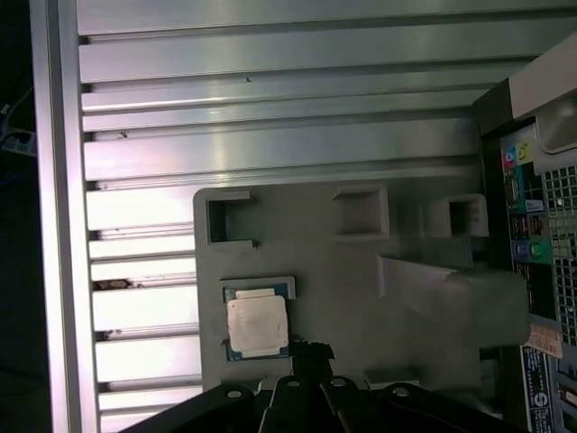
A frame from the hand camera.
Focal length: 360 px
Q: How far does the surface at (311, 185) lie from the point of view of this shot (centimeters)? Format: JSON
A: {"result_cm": 28.0}
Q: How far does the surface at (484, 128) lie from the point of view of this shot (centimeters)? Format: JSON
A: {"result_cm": 26.7}
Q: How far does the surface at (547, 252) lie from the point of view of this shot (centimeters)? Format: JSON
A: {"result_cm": 23.4}
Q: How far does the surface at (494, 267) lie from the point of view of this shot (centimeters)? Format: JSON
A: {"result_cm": 27.2}
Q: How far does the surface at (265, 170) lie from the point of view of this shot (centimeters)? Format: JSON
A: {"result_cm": 28.7}
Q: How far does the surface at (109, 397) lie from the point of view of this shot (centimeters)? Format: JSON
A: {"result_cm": 27.8}
